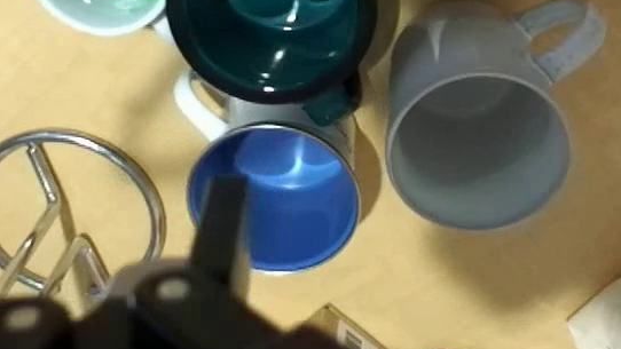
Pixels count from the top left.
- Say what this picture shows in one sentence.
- It shows a close view from above of mugs and a metal wire object on a light wooden-looking surface, with a dark gripper in front.
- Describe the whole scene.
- Several mugs sit on a light wood-coloured surface, including a grey one, one with a bright blue inside and a dark green one. A shiny metal wire object with a round ring is on the left. A blurry black gripper reaches in from the bottom.
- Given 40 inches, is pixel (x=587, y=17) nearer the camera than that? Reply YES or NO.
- YES
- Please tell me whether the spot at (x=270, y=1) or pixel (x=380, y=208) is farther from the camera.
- pixel (x=380, y=208)
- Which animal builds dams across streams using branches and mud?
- The beaver
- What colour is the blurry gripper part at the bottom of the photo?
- It is black.
